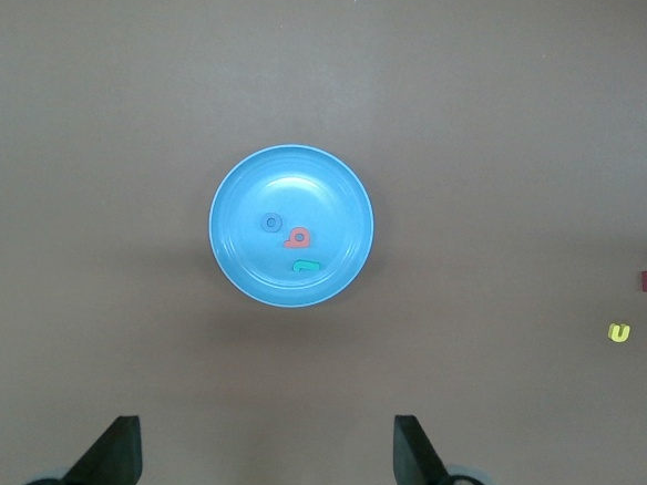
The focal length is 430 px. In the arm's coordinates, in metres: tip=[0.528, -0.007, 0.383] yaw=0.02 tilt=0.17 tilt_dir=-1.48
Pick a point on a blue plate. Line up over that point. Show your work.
Blue plate: pixel (290, 219)
Going straight down, the gripper lands at: (283, 234)
Gap right in the picture: about 0.010 m
Gap up in the picture: about 0.017 m
Picture right, in the arm's axes = (cos(yaw), sin(yaw)) = (cos(0.02), sin(0.02)) = (1.000, 0.020)
Picture up, in the arm's axes = (-sin(yaw), cos(yaw)) = (-0.020, 1.000)
Move = gap right * picture right + gap up * picture up = 0.010 * (1.000, 0.020) + 0.017 * (-0.020, 1.000) = (0.010, 0.017) m
New position = tip + move = (0.528, -0.007) + (0.010, 0.017) = (0.538, 0.010) m
Length of the move = sqrt(0.010^2 + 0.017^2) = 0.01972 m
Lined up already (within 0.02 m)? 0.01972 < 0.02, so yes
